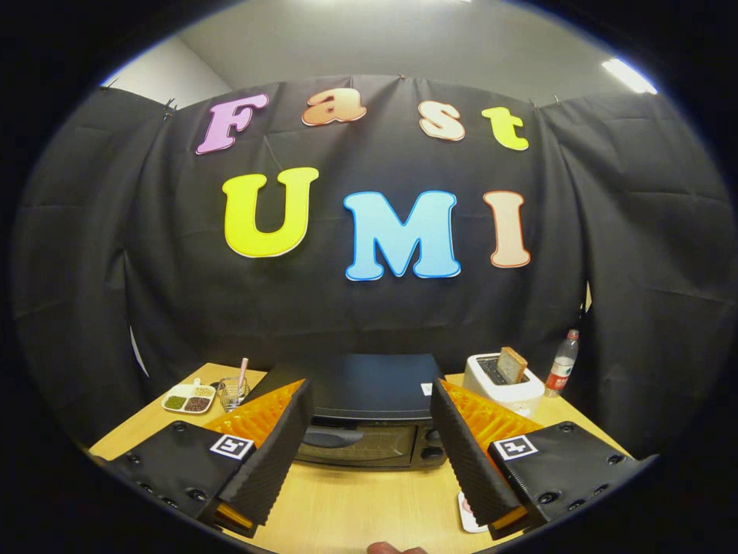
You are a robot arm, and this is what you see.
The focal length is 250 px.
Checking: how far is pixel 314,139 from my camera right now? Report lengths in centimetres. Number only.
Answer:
69.1
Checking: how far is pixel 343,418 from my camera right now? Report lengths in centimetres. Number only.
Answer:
28.2
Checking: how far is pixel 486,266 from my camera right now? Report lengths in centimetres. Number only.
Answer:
75.2
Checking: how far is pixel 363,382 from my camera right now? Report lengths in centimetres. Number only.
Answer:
39.7
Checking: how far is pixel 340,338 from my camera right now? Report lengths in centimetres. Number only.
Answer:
73.5
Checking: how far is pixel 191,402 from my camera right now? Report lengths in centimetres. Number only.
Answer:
44.9
